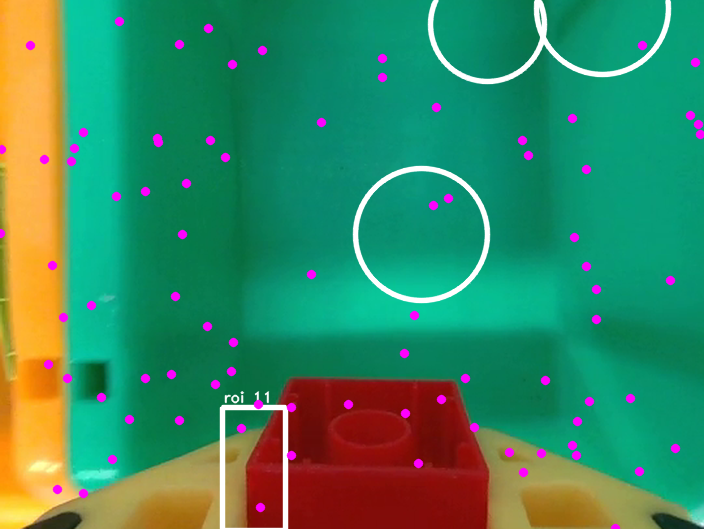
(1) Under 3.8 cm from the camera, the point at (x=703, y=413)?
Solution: No.
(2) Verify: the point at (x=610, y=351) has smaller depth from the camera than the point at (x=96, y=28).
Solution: No.
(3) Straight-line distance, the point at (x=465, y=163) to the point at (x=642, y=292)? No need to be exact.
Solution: 7 cm.
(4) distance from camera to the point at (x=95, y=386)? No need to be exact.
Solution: 8 cm.
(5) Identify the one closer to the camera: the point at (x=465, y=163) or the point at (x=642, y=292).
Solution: The point at (x=642, y=292).
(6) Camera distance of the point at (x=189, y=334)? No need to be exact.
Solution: 11 cm.
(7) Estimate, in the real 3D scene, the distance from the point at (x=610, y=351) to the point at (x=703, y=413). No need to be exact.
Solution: 4 cm.
